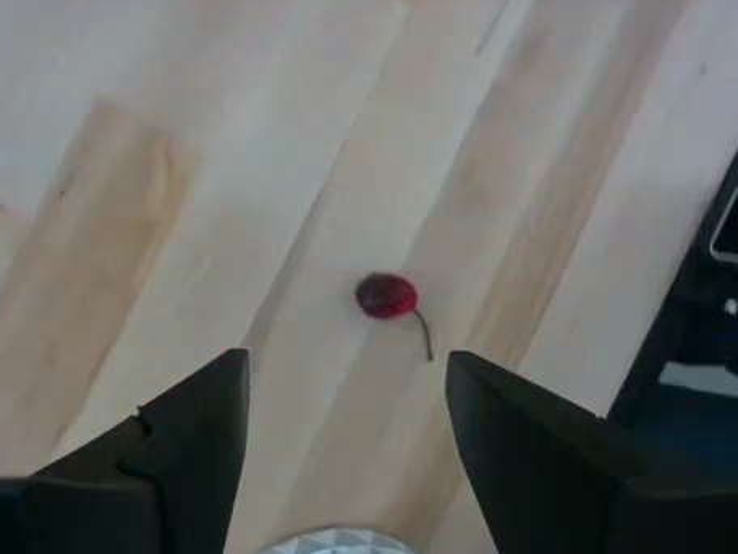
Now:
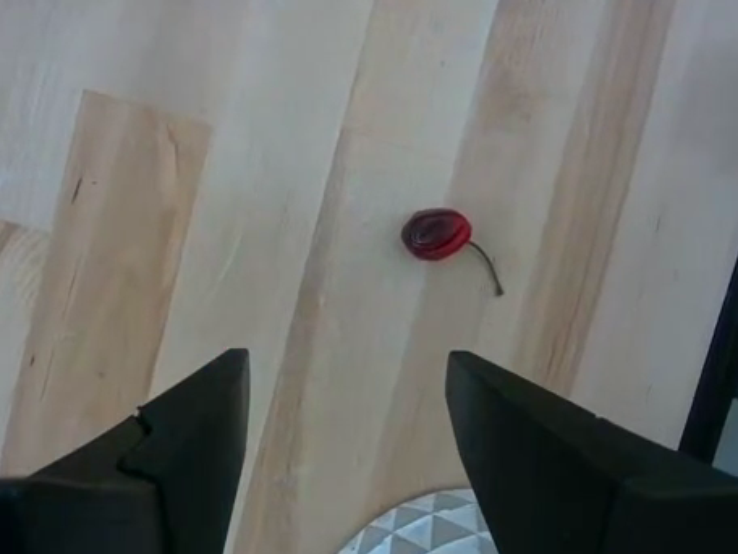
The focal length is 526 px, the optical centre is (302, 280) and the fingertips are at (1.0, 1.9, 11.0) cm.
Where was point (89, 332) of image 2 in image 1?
[48, 321]
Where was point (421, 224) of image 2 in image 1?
[374, 285]
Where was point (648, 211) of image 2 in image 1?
[566, 314]
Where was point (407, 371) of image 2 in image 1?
[334, 414]
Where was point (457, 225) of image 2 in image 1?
[405, 293]
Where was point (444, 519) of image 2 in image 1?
out of view
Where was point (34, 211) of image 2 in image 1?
[21, 196]
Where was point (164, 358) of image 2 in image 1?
[114, 358]
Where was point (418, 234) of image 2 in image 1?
[370, 294]
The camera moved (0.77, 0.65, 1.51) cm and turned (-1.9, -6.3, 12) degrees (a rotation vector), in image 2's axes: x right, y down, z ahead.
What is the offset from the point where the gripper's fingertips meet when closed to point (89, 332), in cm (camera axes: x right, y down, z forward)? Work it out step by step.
Match in image 1: (48, 321)
Lens distortion: small
Corrected for the turn = (48, 321) rotated by (1.9, 6.3, -12) degrees = (128, 346)
Parallax in x = 128 - 89 = 39 px
Pixels from centre = 128 - 302 = -174 px
Depth = (focal length * move right - pixels from centre * move ahead) / parallax = (526 * 0.77 - (-174) * 1.51) / 39 = (405.02 - (-262.74)) / 39 = 667.76 / 39 = 17.1 cm
Right of the camera = (x - centre x) * depth / focal length = (89 - 302) * 17.1 / 526 = -6.9 cm
Down from the camera = (y - centre y) * depth / focal length = (332 - 280) * 17.1 / 526 = 1.7 cm
Offset = (right, down, depth) - fingertips = (-6.9, 1.7, 17.1) - (1.0, 1.9, 11.0) = (-7.9, -0.2, 6.1) cm
If I closed now, would that point be between the fingertips? no
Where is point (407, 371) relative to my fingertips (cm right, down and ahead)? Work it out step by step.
Match in image 1: (334, 414)
Lens distortion: small, but there's too little parallax to triangulate reliably
Estimated depth ~ 20.3 cm
Right of the camera = (x - centre x) * depth / focal length = (407 - 302) * 20.3 / 526 = 4.1 cm
Down from the camera = (y - centre y) * depth / focal length = (371 - 280) * 20.3 / 526 = 3.5 cm
Offset = (right, down, depth) - fingertips = (4.1, 3.5, 20.3) - (1.0, 1.9, 11.0) = (3.1, 1.6, 9.3) cm
If I closed now, would that point be between the fingertips? no
